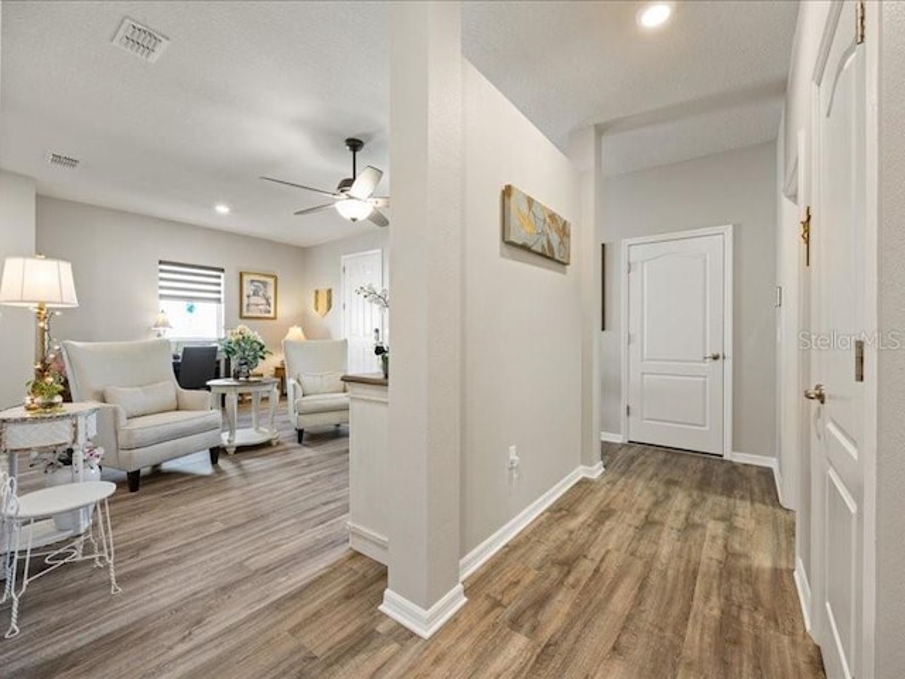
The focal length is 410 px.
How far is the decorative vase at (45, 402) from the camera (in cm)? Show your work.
Edges: (24, 404), (62, 402)
True span ~ 20.3 cm
Span in the image = sqrt((62 - 24)**2 + (404 - 402)**2) = 38 px
Depth = focal length * true span / span in the image = 410 * 20.3 / 38 = 219.0 cm
